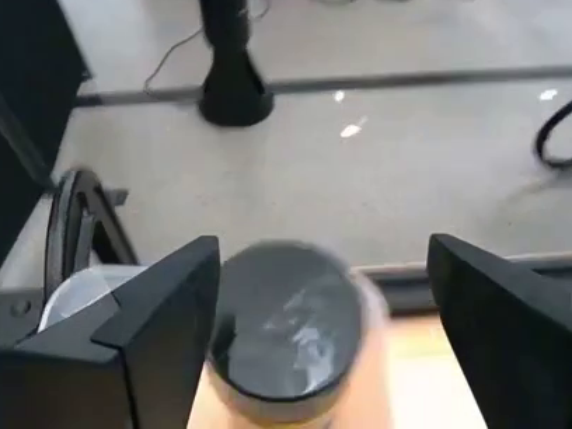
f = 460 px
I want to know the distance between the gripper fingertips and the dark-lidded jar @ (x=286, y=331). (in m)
0.043 meters
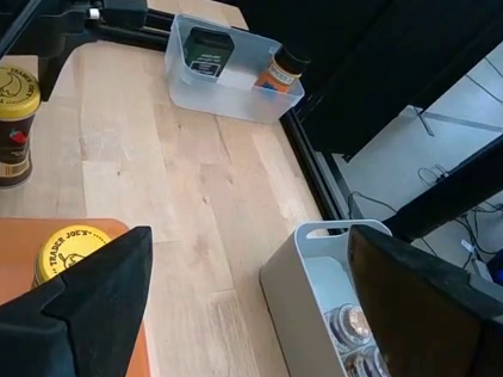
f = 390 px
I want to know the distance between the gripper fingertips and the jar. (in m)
0.256 meters
